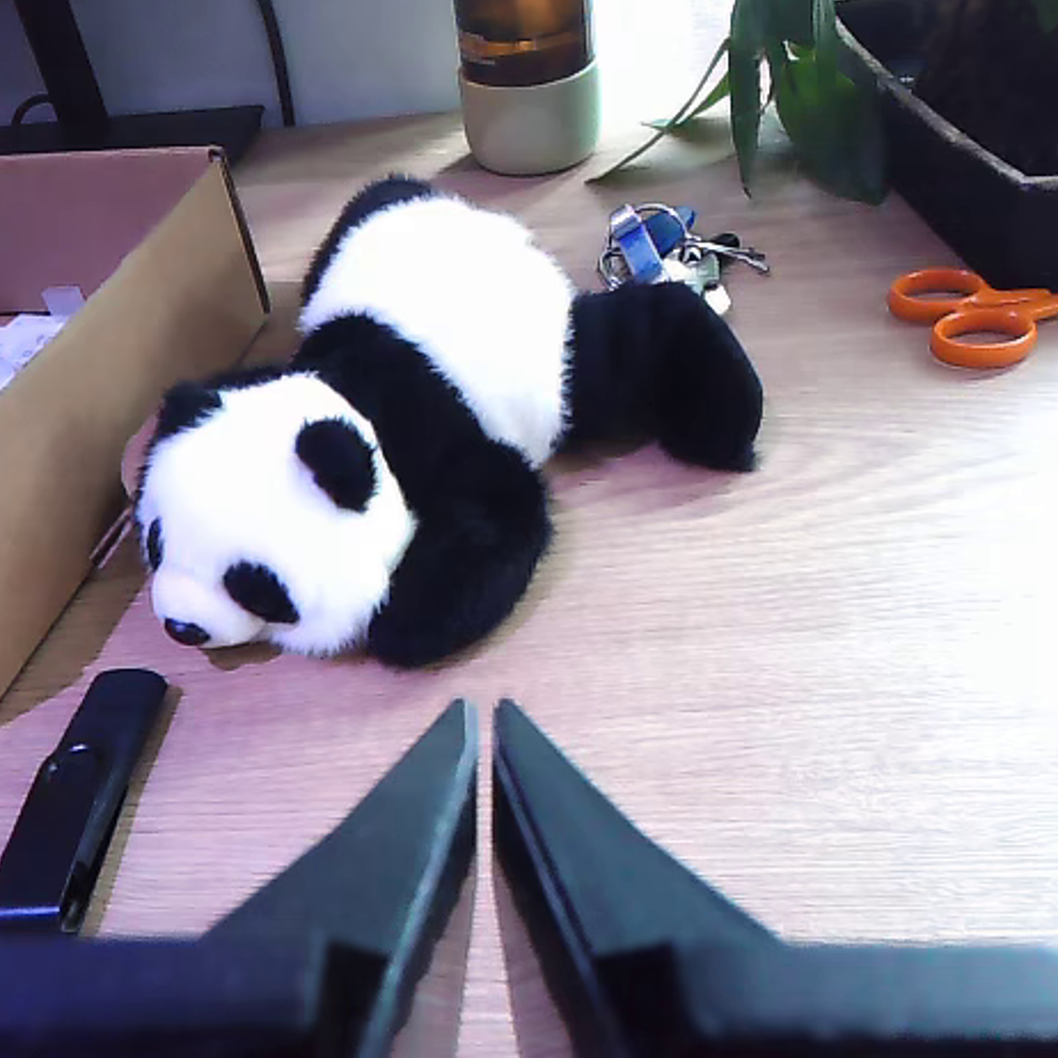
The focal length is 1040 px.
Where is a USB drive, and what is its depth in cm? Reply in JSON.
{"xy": [76, 798], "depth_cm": 22.8}
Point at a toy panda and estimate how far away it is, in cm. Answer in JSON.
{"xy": [404, 443], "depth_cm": 25.9}
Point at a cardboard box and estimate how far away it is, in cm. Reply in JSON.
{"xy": [40, 395], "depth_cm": 28.2}
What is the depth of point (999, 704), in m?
0.240
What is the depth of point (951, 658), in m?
0.251
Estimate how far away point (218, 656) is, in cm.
26.2
